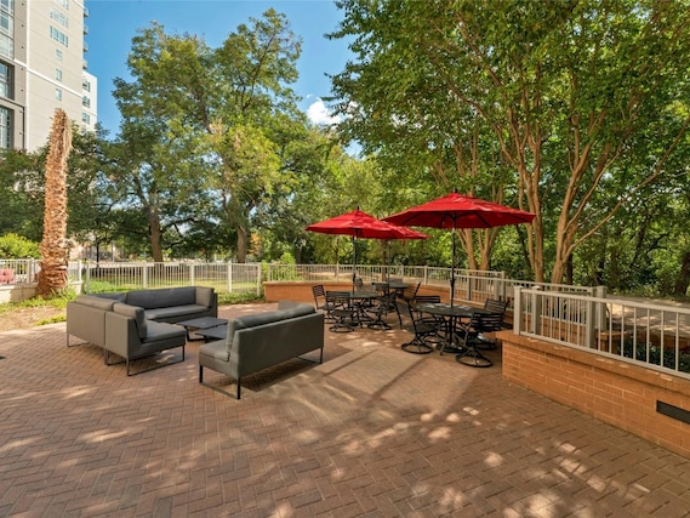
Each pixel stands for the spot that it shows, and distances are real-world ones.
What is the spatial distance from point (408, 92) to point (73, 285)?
12.5 m

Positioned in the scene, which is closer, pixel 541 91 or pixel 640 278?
pixel 541 91

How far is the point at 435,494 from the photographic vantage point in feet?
7.87

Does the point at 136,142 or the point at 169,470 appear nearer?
the point at 169,470

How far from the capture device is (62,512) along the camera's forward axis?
2172 mm

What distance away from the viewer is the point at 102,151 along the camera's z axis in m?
19.4

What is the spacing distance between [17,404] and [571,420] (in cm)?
634

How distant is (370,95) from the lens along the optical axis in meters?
7.99

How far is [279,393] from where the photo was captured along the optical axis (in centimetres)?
419

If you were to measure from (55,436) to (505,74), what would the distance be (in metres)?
8.78

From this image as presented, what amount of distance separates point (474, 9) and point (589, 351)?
554 cm

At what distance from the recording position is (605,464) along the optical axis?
9.21ft

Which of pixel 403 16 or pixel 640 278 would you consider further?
pixel 640 278

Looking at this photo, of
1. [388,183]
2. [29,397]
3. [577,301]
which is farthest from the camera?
[388,183]

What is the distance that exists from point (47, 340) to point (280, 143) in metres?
15.6

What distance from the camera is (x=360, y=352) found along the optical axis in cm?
603

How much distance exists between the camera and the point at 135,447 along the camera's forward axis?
295cm

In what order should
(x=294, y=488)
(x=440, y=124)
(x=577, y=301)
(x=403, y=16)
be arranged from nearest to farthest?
(x=294, y=488)
(x=577, y=301)
(x=403, y=16)
(x=440, y=124)

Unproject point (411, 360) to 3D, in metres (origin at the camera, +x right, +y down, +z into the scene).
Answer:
(1.15, 1.76, 5.55)

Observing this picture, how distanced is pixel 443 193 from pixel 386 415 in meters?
8.20

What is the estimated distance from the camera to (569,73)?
20.5 ft

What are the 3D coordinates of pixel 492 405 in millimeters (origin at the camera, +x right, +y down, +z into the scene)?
(1781, 1769, 3885)

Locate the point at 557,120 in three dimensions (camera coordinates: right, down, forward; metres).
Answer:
(5.43, -3.54, 8.27)
